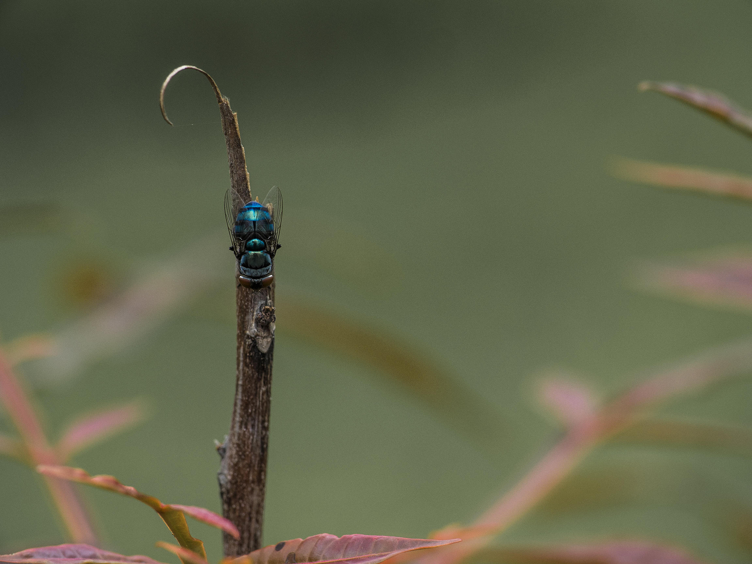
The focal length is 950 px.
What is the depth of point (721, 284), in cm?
15.7
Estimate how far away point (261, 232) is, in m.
0.096
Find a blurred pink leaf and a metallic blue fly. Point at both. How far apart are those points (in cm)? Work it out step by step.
Blurred pink leaf: at (97, 428), depth ≈ 12.9 cm
Metallic blue fly: at (255, 237), depth ≈ 9.6 cm
Gap in the image plane ≈ 3.5 cm
Depth gap = 12.9 − 9.6 = 3.3 cm
Distance = √(gap in the image plane² + depth gap²) = √(3.5² + 3.3²) = 4.8 cm
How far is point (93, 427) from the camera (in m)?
0.129
